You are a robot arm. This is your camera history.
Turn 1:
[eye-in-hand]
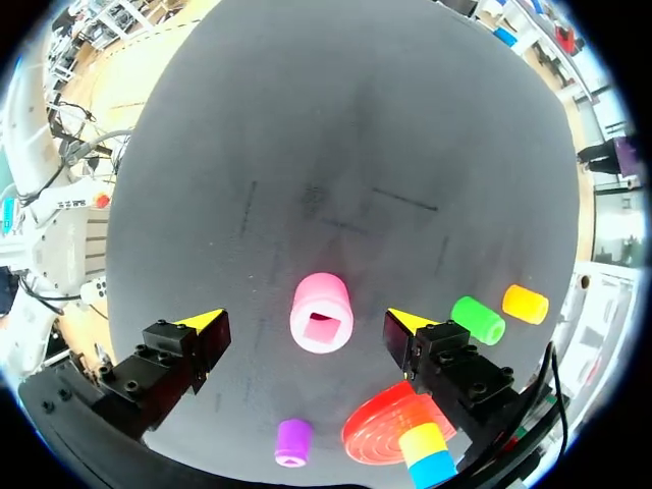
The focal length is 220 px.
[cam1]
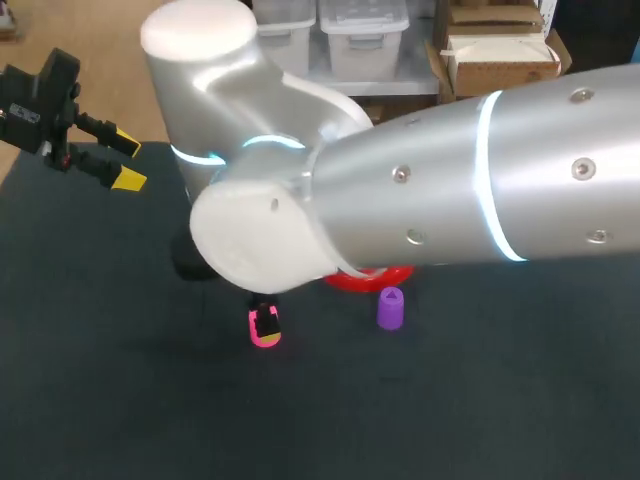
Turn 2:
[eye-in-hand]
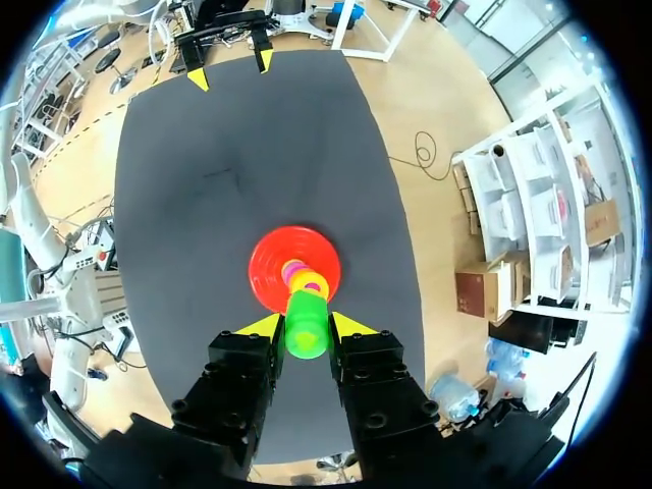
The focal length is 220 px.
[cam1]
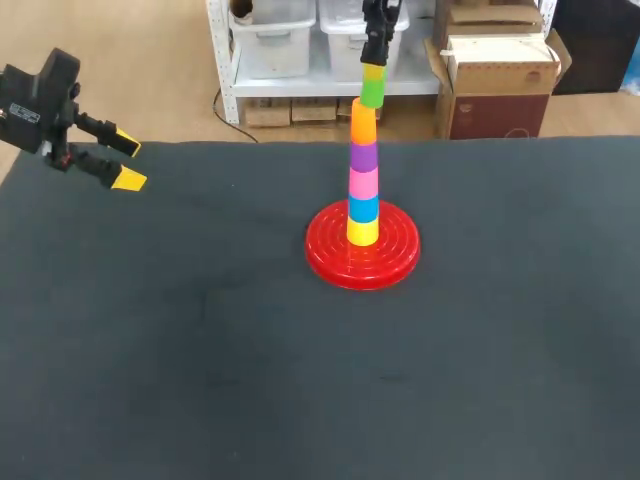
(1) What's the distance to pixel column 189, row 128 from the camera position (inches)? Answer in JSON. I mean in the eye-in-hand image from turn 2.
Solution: {"answer_in": 16}
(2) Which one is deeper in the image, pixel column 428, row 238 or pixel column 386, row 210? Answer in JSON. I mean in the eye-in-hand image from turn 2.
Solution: {"answer": "pixel column 428, row 238"}
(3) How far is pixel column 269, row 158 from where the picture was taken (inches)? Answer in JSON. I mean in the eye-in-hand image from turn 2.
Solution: {"answer_in": 16}
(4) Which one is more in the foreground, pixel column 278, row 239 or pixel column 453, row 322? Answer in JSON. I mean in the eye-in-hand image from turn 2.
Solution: {"answer": "pixel column 278, row 239"}
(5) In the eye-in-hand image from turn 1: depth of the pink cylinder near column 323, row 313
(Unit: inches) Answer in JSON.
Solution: {"answer_in": 5}
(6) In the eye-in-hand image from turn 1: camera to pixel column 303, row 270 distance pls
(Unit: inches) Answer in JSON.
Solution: {"answer_in": 6}
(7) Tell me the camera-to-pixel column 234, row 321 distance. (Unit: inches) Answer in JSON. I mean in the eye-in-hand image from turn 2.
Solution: {"answer_in": 15}
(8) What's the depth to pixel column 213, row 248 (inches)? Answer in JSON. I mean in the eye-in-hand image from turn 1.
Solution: {"answer_in": 6}
